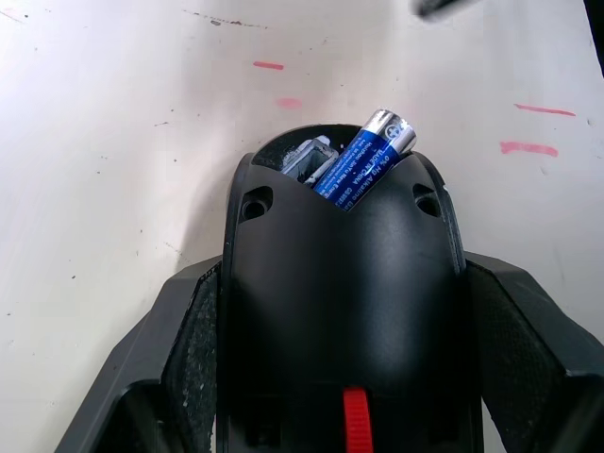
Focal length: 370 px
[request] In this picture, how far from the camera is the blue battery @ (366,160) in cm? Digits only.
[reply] 9.0
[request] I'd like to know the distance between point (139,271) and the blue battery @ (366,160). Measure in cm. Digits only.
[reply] 7.2
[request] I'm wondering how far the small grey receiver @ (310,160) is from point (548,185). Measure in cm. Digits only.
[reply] 8.8
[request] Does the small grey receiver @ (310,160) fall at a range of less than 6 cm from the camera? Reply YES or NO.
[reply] NO
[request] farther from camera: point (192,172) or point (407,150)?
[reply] point (192,172)
